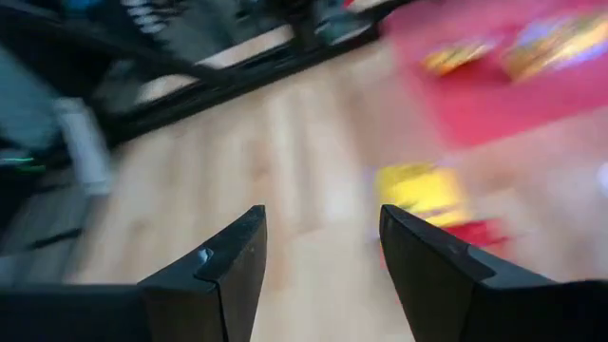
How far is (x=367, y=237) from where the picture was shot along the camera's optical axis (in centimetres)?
27.2

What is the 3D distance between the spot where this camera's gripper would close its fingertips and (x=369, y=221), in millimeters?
181

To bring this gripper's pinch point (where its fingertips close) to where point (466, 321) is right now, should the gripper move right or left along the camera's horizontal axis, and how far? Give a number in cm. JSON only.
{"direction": "right", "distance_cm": 2.4}

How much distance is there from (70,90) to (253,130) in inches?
11.21

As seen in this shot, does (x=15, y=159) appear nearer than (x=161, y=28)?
Yes

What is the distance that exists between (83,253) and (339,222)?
13.11 inches

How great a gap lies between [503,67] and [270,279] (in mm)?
335

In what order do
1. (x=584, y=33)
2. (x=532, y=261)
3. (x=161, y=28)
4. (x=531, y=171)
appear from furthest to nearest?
(x=161, y=28)
(x=584, y=33)
(x=531, y=171)
(x=532, y=261)

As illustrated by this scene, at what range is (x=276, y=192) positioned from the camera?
1.119 ft

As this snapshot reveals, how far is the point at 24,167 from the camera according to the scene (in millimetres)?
575

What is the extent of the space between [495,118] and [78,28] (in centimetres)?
51.3

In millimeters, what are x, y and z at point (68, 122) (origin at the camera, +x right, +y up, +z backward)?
(-351, 72, -460)

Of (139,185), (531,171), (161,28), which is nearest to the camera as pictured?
(531,171)

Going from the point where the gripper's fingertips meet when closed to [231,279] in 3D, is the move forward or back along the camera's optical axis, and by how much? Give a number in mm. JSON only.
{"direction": "back", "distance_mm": 45}

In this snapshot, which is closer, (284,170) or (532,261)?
(532,261)

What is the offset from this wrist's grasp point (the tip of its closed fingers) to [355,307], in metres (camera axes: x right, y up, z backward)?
(0.031, -0.088, -0.130)

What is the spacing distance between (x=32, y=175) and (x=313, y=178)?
56.5 centimetres

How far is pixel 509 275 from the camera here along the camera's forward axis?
2.47 inches

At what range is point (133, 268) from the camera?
0.342m

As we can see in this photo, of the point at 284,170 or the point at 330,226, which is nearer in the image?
the point at 330,226

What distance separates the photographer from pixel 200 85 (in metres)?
0.523

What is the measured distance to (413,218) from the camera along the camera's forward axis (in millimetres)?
96

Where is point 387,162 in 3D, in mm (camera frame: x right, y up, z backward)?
(86, 7, -315)

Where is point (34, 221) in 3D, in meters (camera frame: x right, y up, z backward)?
(-0.415, -0.081, -0.474)

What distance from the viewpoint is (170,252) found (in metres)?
0.339

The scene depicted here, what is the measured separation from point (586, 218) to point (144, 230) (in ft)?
1.408

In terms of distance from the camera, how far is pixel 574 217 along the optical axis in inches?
8.90
